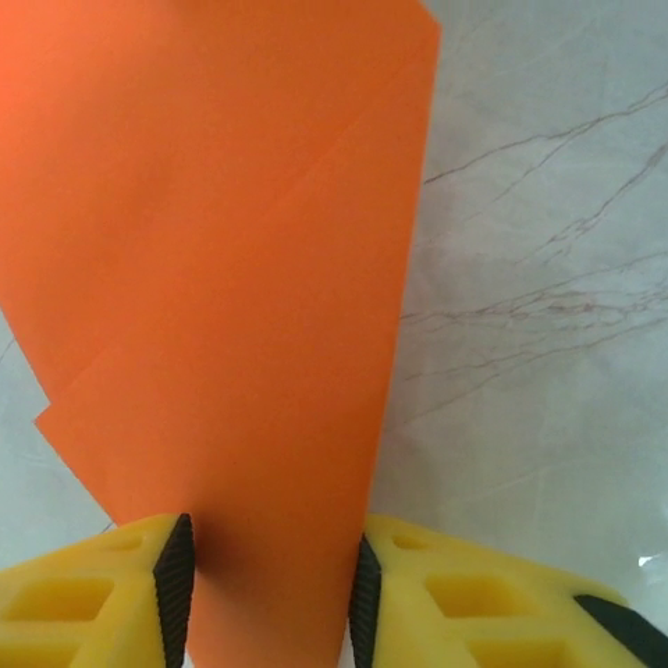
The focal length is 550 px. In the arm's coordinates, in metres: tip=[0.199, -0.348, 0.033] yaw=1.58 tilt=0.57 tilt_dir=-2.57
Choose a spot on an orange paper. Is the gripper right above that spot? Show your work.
Orange paper: at (176, 184)
Where the gripper would land: (288, 519)
Gap right in the image ≈ -0.024 m
Gap up in the image ≈ 0.068 m
Image right, in the arm's axes = (cos(yaw), sin(yaw)) = (cos(1.58), sin(1.58)) = (-0.009, 1.000)
Image up, in the arm's axes = (-sin(yaw), cos(yaw)) = (-1.000, -0.009)
Move = gap right × image right + gap up × image up = -0.024 × (-0.009, 1.000) + 0.068 × (-1.000, -0.009) = (-0.068, -0.025) m
New position = tip + move = (0.199, -0.348) + (-0.068, -0.025) = (0.131, -0.373) m
Distance to move = √((-0.068)² + (-0.025)²) = 0.072 m
Lined up (within 0.02 m)? 0.072 ≥ 0.02, so no
